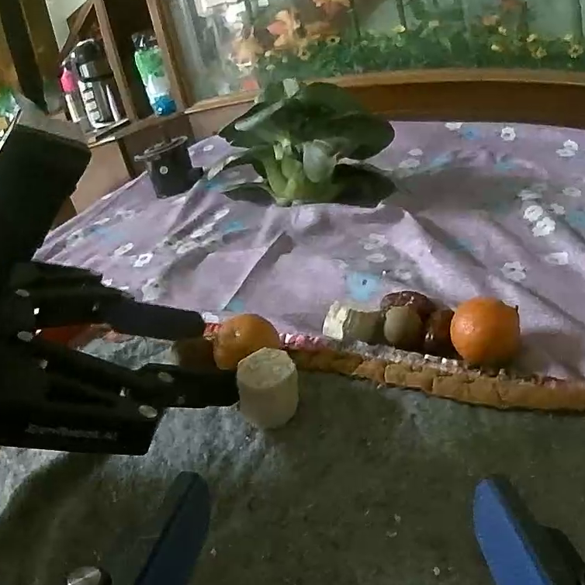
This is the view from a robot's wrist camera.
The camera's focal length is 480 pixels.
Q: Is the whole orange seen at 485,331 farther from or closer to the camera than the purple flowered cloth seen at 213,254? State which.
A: closer
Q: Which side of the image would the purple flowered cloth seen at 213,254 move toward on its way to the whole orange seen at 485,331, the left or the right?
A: right
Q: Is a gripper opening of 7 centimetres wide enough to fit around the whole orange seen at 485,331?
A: Yes
